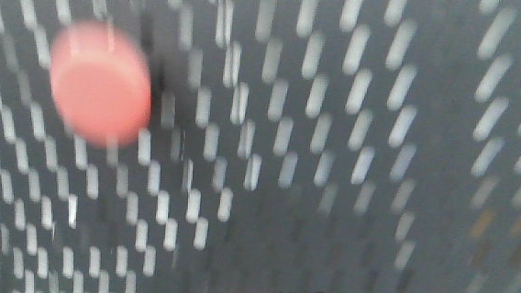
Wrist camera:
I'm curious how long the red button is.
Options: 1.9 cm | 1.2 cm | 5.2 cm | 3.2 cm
5.2 cm
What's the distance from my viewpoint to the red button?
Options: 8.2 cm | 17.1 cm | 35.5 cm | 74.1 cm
17.1 cm
